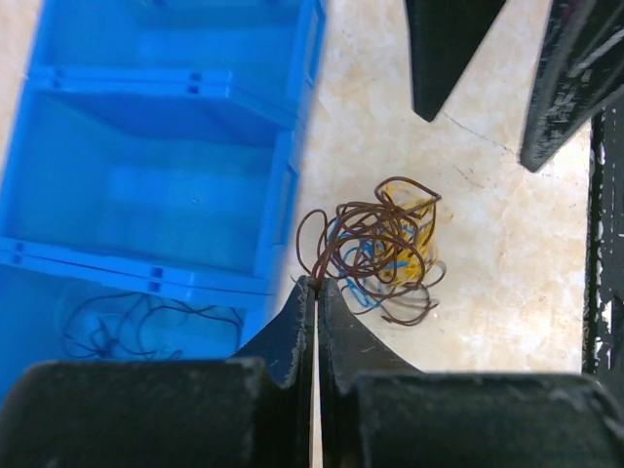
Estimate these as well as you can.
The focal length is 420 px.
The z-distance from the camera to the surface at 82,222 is 43 centimeters.
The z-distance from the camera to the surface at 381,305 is 37 centimeters.
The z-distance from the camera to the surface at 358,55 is 41 centimeters.
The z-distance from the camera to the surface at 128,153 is 46 centimeters.
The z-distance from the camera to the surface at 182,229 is 43 centimeters.
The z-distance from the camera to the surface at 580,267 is 34 centimeters.
